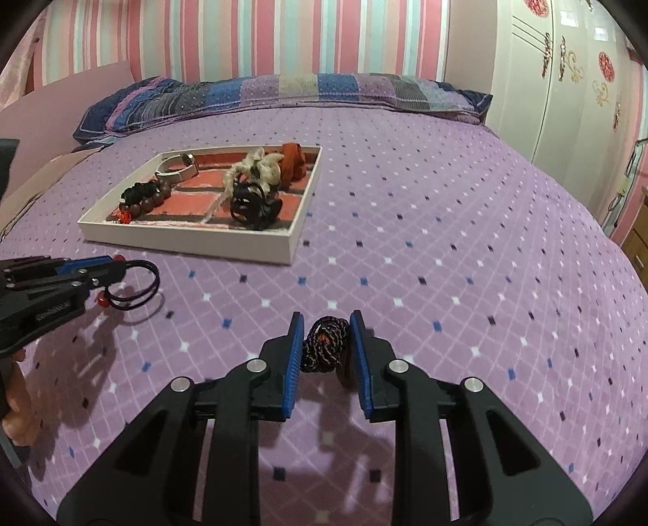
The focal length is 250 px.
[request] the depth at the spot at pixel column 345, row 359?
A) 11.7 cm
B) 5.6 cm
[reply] A)
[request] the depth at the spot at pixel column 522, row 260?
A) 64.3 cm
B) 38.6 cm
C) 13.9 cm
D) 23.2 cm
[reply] D)
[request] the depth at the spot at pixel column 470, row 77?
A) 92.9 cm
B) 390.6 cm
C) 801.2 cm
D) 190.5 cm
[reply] A)
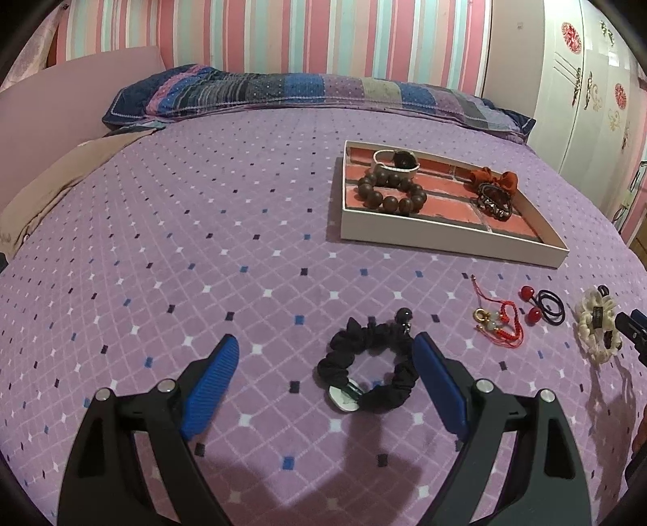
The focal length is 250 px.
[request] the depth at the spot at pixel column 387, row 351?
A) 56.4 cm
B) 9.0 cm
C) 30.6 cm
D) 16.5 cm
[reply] D)
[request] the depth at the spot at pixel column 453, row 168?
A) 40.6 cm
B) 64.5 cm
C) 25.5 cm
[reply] A)
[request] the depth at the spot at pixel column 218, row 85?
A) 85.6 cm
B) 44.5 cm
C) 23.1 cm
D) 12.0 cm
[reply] A)
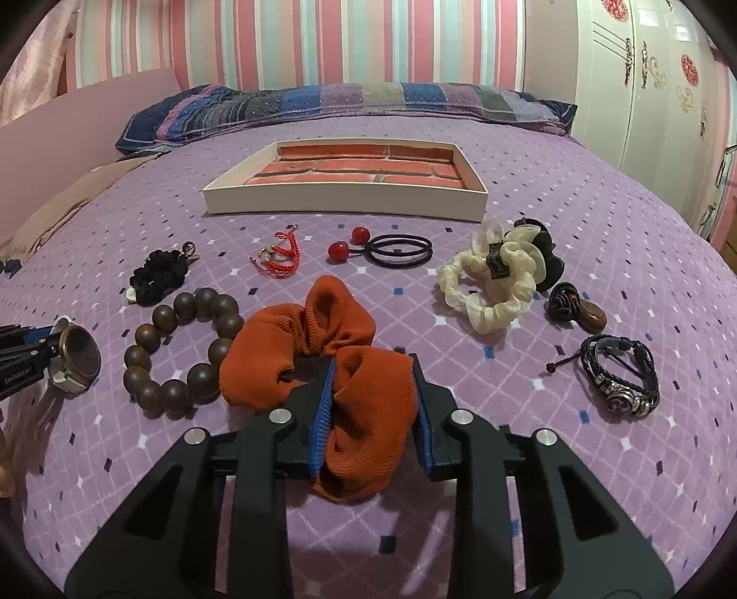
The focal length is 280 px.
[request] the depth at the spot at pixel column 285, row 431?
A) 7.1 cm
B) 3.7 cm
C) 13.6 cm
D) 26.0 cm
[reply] A)
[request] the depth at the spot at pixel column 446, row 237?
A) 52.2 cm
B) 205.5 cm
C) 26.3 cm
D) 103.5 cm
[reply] C)
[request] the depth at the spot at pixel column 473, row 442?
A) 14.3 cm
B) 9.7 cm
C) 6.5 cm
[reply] C)
